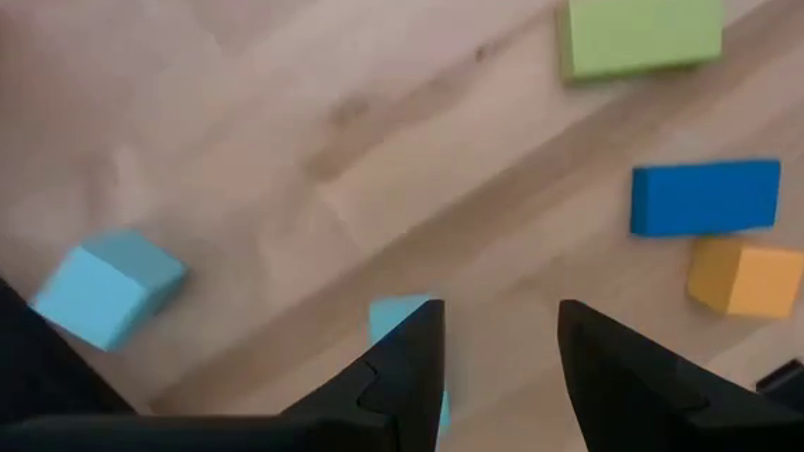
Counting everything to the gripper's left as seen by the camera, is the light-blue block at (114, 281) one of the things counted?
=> yes
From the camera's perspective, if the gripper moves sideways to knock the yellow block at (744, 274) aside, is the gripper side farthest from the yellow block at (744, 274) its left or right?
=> left
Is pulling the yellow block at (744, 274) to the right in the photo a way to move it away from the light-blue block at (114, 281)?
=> yes
